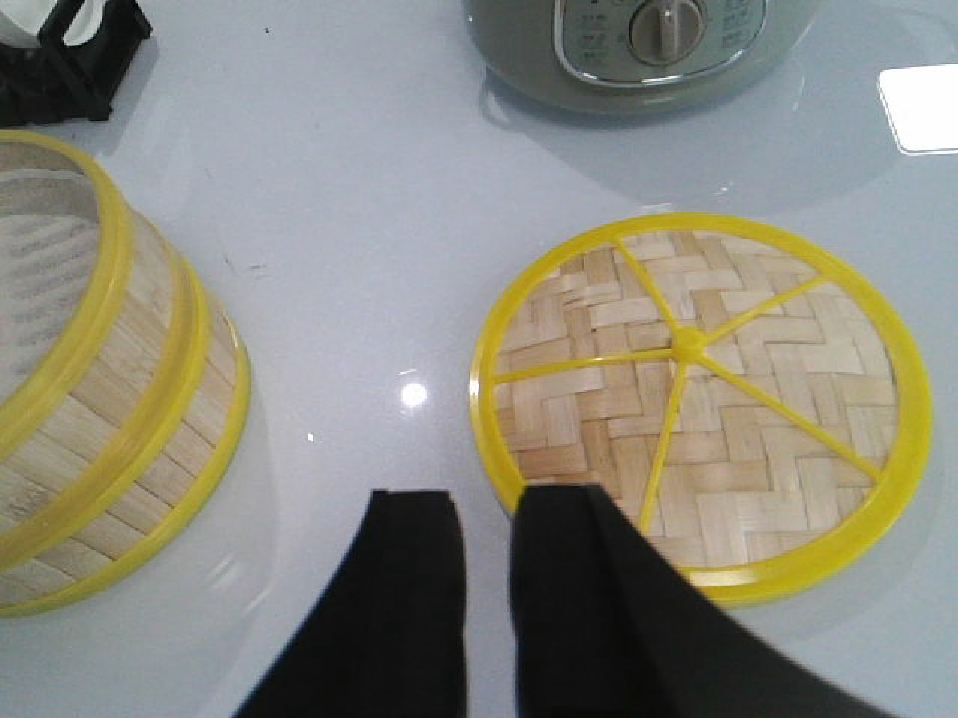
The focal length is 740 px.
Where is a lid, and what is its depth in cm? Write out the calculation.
Pixel: (698, 400)
Endpoints: (497, 302), (915, 490)
Span in the image = √((915 - 497)² + (490 - 302)²) = 458 px
Physical span ≈ 22.0 cm
Distance from the camera = focal length · physical span / span in the image = 740 · 22.0 / 458 = 35.5 cm
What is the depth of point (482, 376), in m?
0.392
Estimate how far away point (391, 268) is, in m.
0.469
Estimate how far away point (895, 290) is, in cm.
40.5
